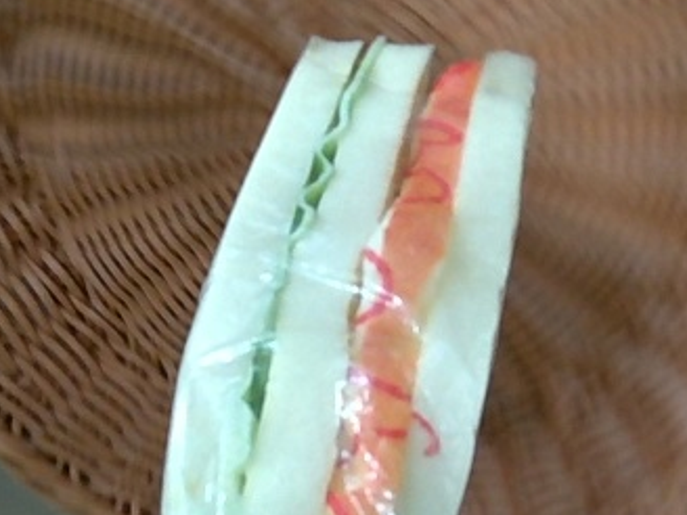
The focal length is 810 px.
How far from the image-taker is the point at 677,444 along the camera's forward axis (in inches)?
8.72

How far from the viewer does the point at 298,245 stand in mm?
134

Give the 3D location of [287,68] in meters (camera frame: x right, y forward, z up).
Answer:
(-0.016, 0.246, 0.056)

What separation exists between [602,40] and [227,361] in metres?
0.159

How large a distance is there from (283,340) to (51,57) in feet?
0.558

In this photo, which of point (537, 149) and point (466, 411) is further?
point (537, 149)

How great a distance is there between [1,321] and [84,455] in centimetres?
5.0

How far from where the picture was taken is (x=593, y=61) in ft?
0.763

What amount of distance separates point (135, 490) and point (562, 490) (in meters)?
0.133

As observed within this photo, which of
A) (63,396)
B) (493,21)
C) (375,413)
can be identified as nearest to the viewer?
(375,413)

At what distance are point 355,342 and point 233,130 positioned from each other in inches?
5.63

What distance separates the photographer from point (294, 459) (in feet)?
0.384

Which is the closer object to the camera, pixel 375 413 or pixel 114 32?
pixel 375 413

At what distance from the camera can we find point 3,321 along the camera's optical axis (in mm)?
257

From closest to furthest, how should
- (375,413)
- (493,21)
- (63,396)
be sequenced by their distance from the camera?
1. (375,413)
2. (493,21)
3. (63,396)

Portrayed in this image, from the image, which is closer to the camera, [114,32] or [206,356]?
[206,356]

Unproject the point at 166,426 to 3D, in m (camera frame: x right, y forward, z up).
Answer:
(-0.059, 0.269, -0.056)

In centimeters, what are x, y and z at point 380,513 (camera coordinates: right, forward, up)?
(0.5, 11.4, -3.7)

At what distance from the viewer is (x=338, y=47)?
162mm

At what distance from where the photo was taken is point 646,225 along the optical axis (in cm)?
24.1

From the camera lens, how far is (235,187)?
25.9cm

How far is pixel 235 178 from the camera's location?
25.8 centimetres

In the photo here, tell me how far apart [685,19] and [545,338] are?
100 millimetres
